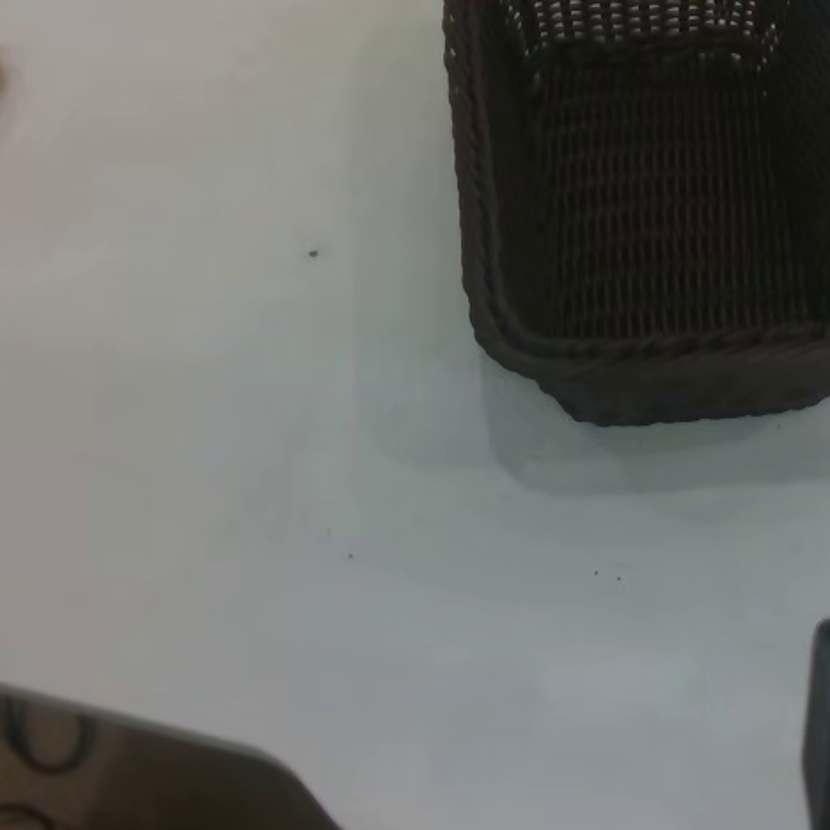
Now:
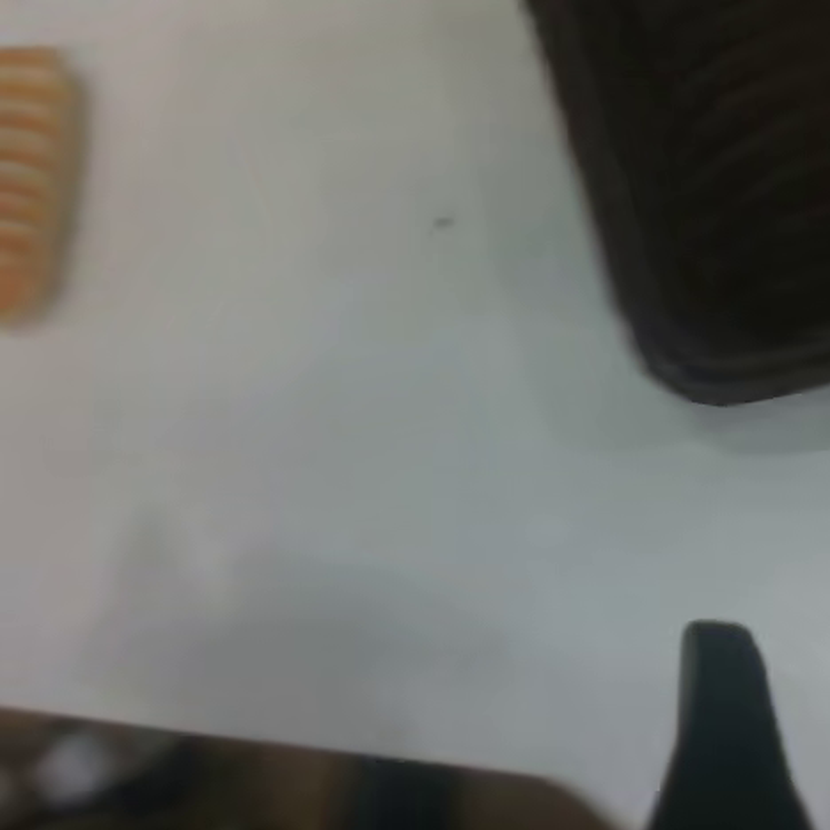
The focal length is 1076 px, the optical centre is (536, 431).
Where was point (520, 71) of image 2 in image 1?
[412, 160]
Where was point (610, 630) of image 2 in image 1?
[382, 618]
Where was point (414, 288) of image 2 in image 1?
[270, 298]
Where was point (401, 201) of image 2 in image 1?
[278, 229]
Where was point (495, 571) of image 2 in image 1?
[282, 550]
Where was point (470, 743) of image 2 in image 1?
[211, 706]
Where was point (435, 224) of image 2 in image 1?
[305, 253]
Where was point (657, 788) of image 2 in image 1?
[391, 771]
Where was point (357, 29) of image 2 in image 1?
[276, 95]
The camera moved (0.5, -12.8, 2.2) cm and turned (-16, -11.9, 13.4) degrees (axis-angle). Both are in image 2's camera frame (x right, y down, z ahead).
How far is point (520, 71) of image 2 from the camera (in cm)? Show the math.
Same point in image 1: (412, 160)
Lens distortion: small
Without the rotation = (412, 160) rotated by (16, 11.9, -13.4) degrees = (531, -172)
Parallax in y = -172 - 71 = -243 px
Pixels from centre = -172 - 431 = -603 px
Depth = (focal length × move down - pixels from centre × move ahead) / parallax = (1076 × (-12.8) - (-603) × 2.2) / (-243) = (-13772.8 - (-1326.6)) / (-243) = -12446.2 / (-243) = 51.2 cm
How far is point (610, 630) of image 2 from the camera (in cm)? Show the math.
Same point in image 1: (382, 618)
Lens distortion: small
Without the rotation = (382, 618) rotated by (16, 11.9, -13.4) degrees = (618, 321)
Parallax in y = 321 - 630 = -309 px
Pixels from centre = 321 - 431 = -110 px
Depth = (focal length × move down - pixels from centre × move ahead) / parallax = (1076 × (-12.8) - (-110) × 2.2) / (-309) = (-13772.8 - (-242)) / (-309) = -13530.8 / (-309) = 43.8 cm
